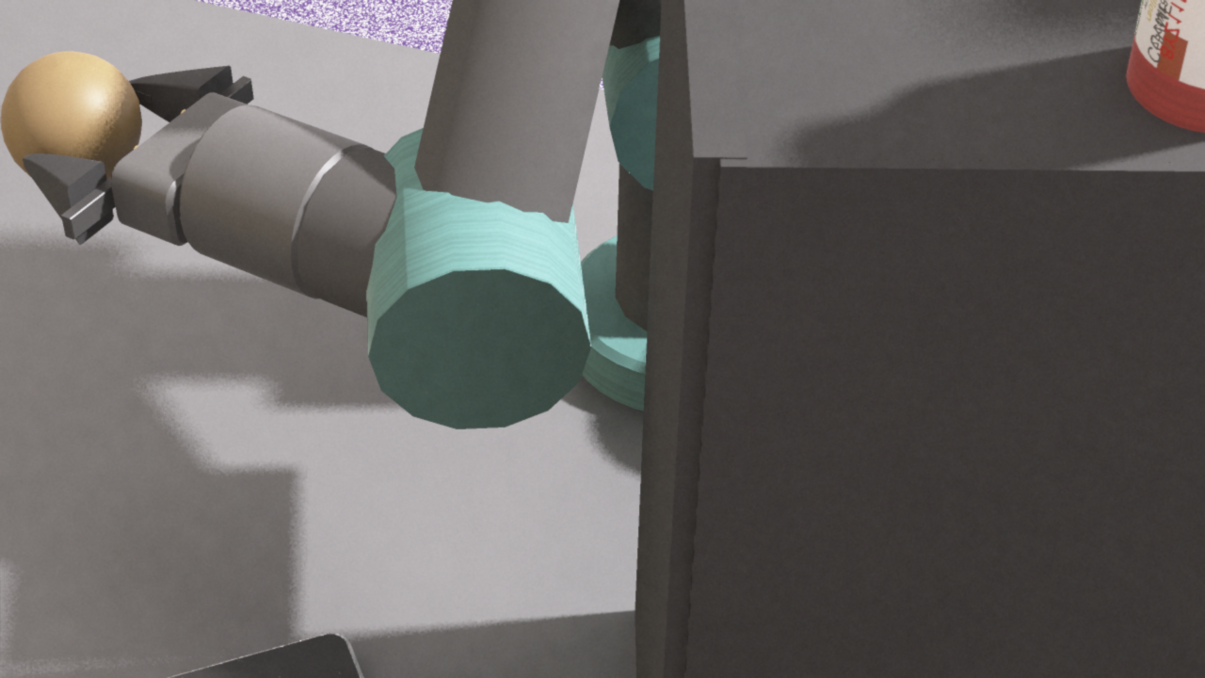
Question: So how far away from us is the ball near 71,110 in this picture? (in inches) Roughly is fine. Tell me briefly.
Answer: Maybe 42 inches.

Question: From where this photo was taken, how far away is the spot at 641,561? (in inches) Roughly is fine. Answer in a sentence.
Answer: It's 40 inches away.

Question: Is it the case that the spot at 597,164 is closer to the camera than the spot at 846,64? (Y/N)
Answer: N

Question: Depth of the spot at 492,379 from the viewer? (in inches) Roughly is fine. Answer in a sentence.
Answer: I'd say 39 inches.

Question: Would you say the spot at 649,186 sits under 90 inches away from the camera? (Y/N)
Answer: Y

Question: What depth does the camera see the spot at 589,151 at? (in inches) Roughly is fine. Tell me briefly.
Answer: About 53 inches from the camera.

